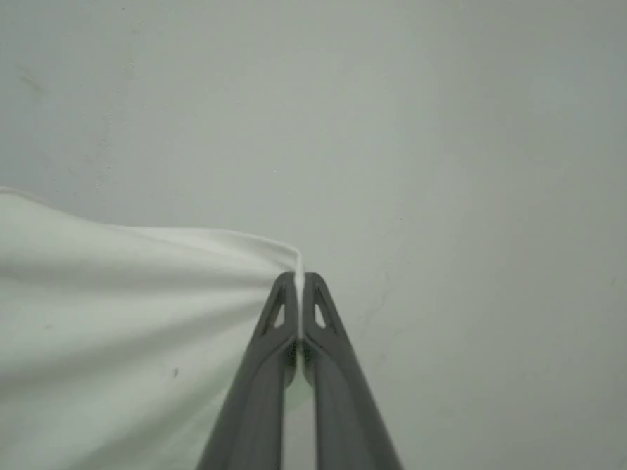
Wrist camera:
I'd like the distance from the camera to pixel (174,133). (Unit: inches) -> It's about 11.9 inches away.
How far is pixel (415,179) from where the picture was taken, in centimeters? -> I'd estimate 33.2 centimeters.
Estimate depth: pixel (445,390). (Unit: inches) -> Pixel (445,390) sits about 13.5 inches away.
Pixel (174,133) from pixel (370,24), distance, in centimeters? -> Around 20.3 centimeters.
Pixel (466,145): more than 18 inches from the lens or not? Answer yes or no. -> No
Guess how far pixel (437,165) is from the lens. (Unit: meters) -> Approximately 0.335 meters.
